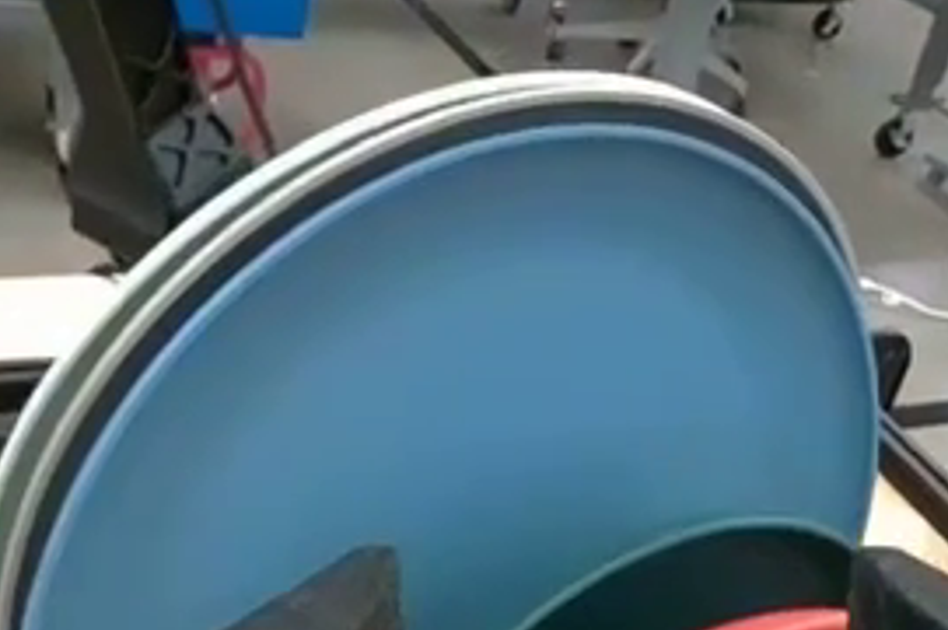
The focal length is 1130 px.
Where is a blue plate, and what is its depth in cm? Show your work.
Pixel: (508, 376)
Opposite edges: (33, 579), (840, 251)
Apparent size = √((840 − 33)² + (579 − 251)²) = 871 px
Real size ≈ 22.2 cm
Distance = focal length × real size / apparent size = 1130 × 22.2 / 871 = 28.8 cm
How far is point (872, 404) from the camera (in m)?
0.353
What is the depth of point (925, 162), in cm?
322.3
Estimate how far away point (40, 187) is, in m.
2.205
